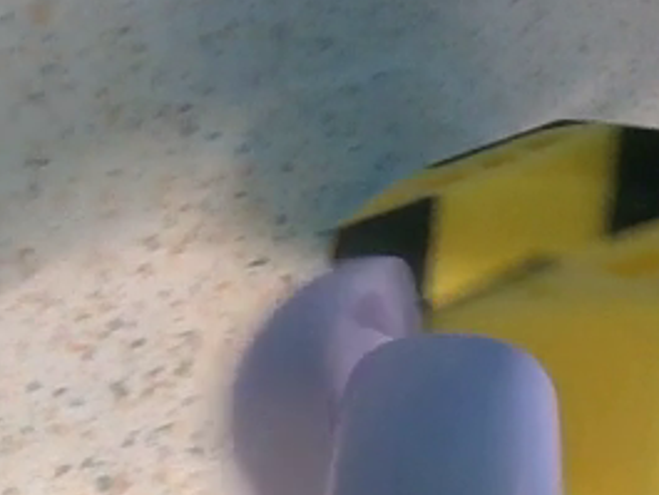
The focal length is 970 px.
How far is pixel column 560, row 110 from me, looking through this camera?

approx. 12.3 inches

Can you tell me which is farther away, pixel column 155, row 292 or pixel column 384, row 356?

pixel column 155, row 292

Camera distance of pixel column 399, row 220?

approx. 7.0 inches

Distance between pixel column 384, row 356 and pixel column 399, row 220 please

approx. 3.7 inches

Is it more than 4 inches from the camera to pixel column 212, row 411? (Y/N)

Y

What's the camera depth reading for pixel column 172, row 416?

approx. 7.0 inches

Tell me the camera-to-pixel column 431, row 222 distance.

approx. 7.0 inches

